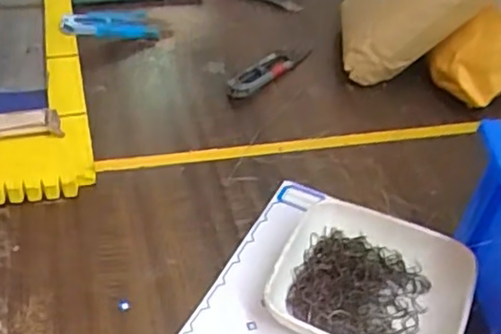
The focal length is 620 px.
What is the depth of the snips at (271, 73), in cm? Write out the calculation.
Edges: (231, 98), (309, 49)
Actual size: about 7.5 cm
Size in pixels = sqrt((309 - 231)^2 + (98 - 49)^2) = 92 px
Depth = focal length * actual size / size in pixels = 620 * 7.5 / 92 = 50.5 cm
